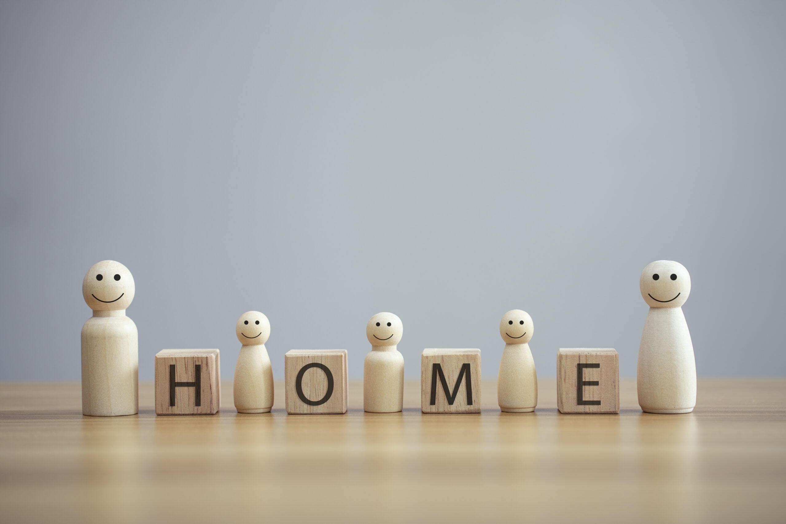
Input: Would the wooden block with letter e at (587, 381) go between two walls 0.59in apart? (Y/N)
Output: N
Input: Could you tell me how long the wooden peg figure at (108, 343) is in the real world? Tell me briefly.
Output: Roughly 3.0in at its longest.
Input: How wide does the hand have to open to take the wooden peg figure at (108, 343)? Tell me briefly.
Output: I'd put it at 1.1in.
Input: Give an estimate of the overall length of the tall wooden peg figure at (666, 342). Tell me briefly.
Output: I'd say 2.9in.
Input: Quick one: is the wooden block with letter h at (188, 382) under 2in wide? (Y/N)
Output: Y
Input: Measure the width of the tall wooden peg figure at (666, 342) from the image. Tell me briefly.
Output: 1.0in or so.
